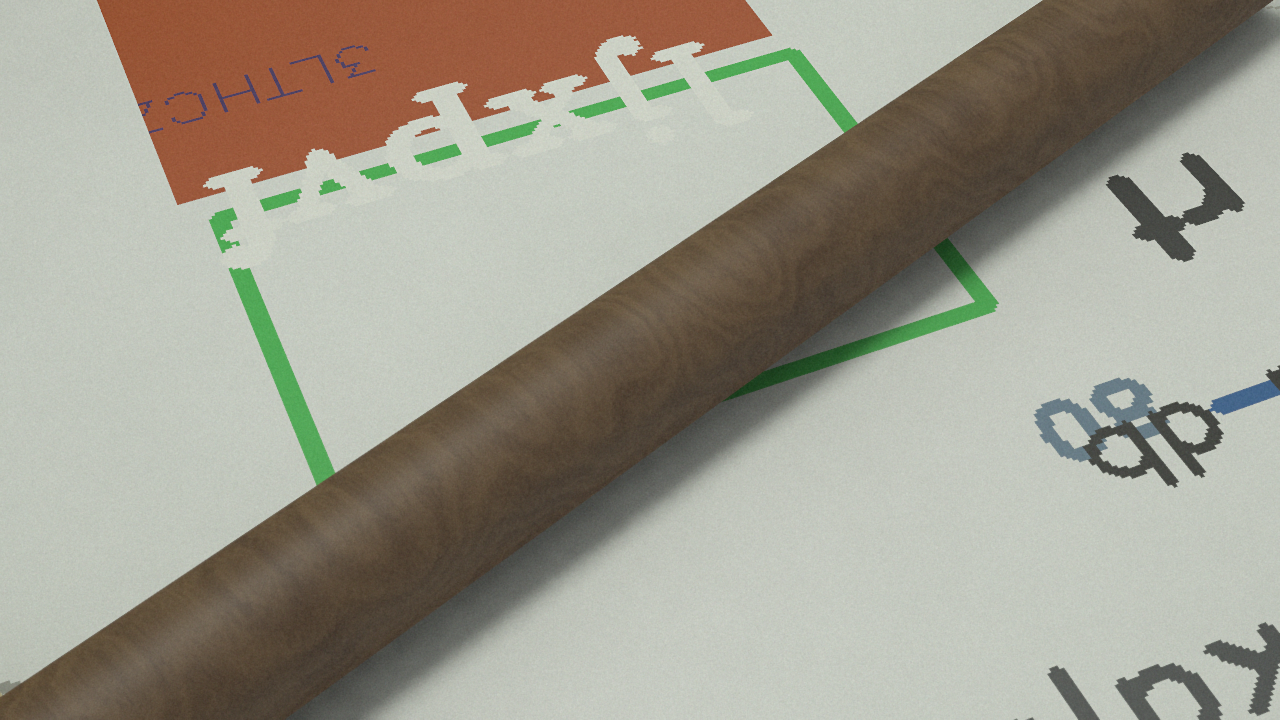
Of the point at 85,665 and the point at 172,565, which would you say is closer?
the point at 85,665

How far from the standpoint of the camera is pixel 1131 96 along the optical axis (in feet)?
1.21

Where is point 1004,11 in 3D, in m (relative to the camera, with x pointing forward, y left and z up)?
(0.405, -0.072, 0.068)

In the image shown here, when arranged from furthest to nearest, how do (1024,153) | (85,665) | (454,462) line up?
(1024,153) > (454,462) > (85,665)

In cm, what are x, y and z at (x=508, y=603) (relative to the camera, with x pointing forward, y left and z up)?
(30.7, 2.0, -3.6)

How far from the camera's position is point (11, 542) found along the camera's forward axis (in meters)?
0.32

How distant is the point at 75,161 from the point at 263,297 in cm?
5.5

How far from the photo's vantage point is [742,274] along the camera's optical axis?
0.32 meters

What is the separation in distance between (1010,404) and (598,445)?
71mm

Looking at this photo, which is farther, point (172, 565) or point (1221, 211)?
point (1221, 211)

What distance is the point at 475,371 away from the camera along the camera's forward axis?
1.118 ft

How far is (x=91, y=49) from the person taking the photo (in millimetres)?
406

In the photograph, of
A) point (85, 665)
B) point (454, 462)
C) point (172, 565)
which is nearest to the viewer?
point (85, 665)

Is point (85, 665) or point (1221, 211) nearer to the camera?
point (85, 665)

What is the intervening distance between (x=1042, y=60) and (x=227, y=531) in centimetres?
15.8

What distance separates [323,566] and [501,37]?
0.15 meters

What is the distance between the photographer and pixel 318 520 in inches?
11.26

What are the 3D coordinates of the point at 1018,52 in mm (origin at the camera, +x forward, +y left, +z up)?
(354, -65, 53)

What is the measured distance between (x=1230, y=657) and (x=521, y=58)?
181 mm

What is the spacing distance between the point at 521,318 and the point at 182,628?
0.10 metres

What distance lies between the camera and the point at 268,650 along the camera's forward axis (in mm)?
276

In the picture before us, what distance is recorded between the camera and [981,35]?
1.311 feet

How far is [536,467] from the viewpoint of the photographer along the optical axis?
0.30 m
